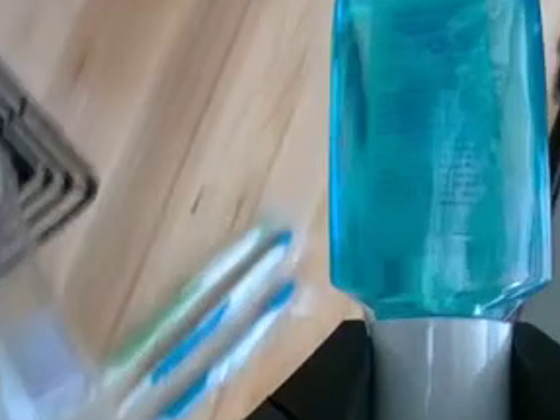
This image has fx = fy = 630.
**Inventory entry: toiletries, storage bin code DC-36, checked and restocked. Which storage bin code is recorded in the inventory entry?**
The recorded storage bin code is DC-36.

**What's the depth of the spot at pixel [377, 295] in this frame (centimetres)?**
9 centimetres, roughly.

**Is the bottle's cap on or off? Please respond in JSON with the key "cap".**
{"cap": "on"}

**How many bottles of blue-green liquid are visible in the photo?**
One bottle.

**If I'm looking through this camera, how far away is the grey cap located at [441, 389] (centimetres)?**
The grey cap located at [441, 389] sits about 9 centimetres away.

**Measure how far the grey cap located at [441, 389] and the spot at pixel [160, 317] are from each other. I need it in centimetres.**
They're about 29 centimetres apart.

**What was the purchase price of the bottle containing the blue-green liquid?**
The photo cannot show this.

